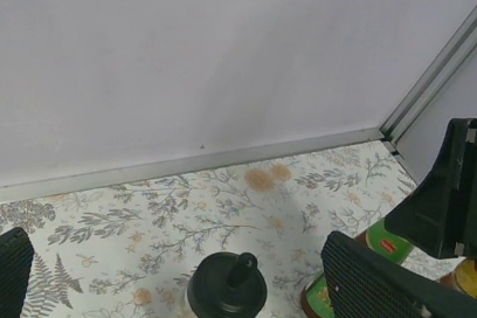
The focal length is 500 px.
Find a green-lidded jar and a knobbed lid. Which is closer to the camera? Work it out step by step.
Green-lidded jar: pixel (312, 302), depth ≈ 52.7 cm
Knobbed lid: pixel (226, 288), depth ≈ 40.0 cm
Compare the depths: 40.0 < 52.7
Closer: knobbed lid
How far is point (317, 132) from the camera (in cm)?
75.4
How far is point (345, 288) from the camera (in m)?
0.13
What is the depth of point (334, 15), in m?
0.56
